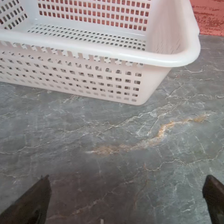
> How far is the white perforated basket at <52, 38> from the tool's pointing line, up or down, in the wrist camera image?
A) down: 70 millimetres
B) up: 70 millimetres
B
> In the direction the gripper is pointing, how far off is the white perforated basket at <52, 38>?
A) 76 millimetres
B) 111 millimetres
A
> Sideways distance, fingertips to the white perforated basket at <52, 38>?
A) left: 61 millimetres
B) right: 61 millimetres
A
